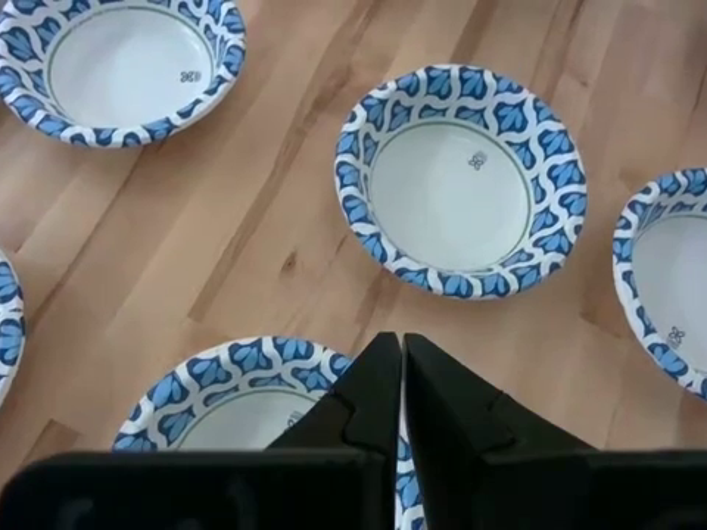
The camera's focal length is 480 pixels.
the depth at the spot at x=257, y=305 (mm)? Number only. 343
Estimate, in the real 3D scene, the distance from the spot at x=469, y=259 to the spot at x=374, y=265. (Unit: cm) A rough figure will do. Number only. 7
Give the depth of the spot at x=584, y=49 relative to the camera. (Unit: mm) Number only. 447
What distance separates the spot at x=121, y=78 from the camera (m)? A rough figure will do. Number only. 0.39
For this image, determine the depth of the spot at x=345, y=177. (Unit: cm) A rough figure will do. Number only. 33
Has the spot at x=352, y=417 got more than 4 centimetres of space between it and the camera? yes
